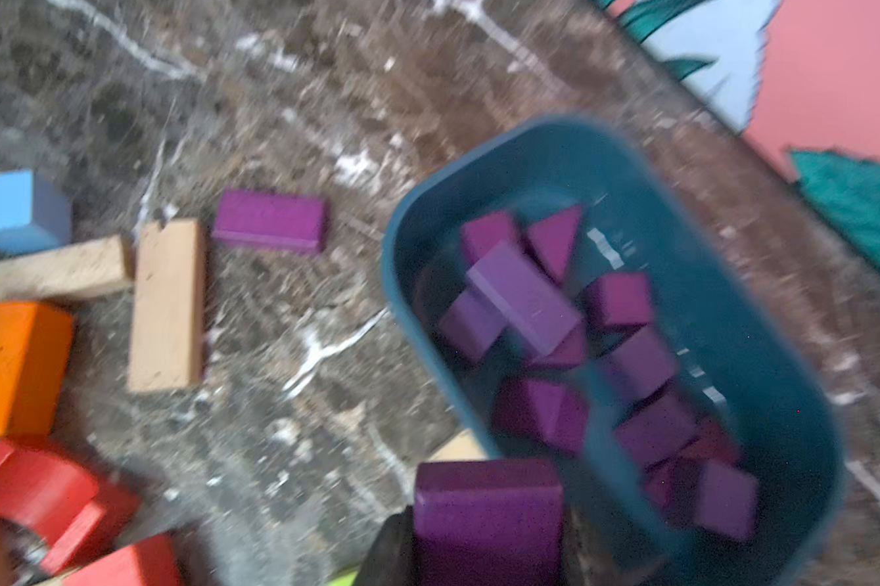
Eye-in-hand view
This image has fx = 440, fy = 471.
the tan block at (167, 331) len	9cm
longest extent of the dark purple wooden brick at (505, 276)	6cm
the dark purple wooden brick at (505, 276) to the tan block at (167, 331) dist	18cm
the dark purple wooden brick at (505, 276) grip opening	3cm
